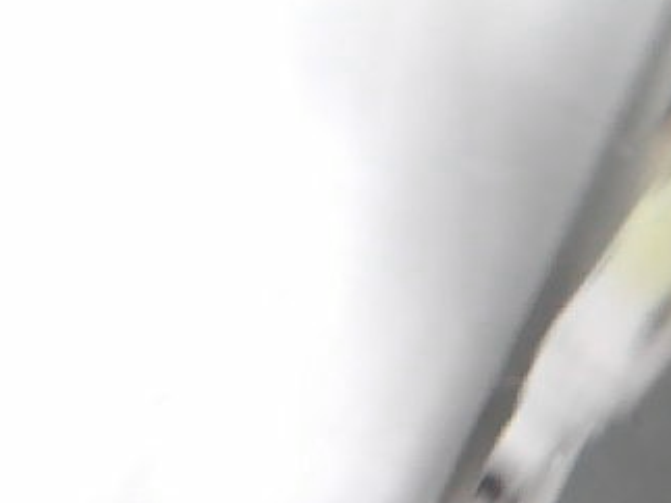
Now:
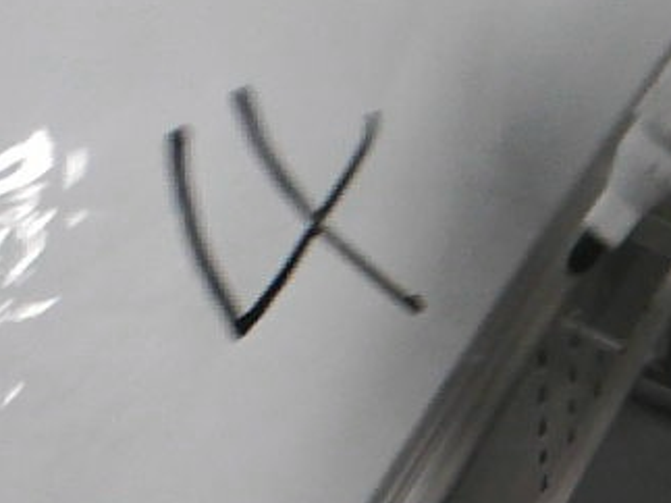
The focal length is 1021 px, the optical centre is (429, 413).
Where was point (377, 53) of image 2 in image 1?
[399, 52]
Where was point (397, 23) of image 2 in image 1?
[419, 14]
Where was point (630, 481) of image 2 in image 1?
hidden
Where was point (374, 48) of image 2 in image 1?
[396, 48]
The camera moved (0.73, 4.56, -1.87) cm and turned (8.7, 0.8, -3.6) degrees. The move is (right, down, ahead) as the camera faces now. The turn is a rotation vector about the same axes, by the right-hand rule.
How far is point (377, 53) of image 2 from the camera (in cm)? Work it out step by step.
In image 1: (399, 52)
Lens distortion: small
Corrected for the turn = (399, 52) rotated by (-8.7, -0.8, 3.6) degrees = (403, 217)
Disparity in y = 217 - 53 = 164 px
Pixels from centre = 217 - 413 = -196 px
Depth = (focal length * move down - pixels from centre * move ahead) / disparity = (1021 * 4.56 - (-196) * (-1.87)) / 164 = (4655.76 - 366.52) / 164 = 4289.24 / 164 = 26.2 cm
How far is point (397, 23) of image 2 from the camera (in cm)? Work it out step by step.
In image 1: (419, 14)
Lens distortion: small
Corrected for the turn = (419, 14) rotated by (-8.7, -0.8, 3.6) degrees = (425, 184)
Disparity in y = 184 - 23 = 161 px
Pixels from centre = 184 - 413 = -229 px
Depth = (focal length * move down - pixels from centre * move ahead) / disparity = (1021 * 4.56 - (-229) * (-1.87)) / 161 = (4655.76 - 428.23) / 161 = 4227.53 / 161 = 26.3 cm
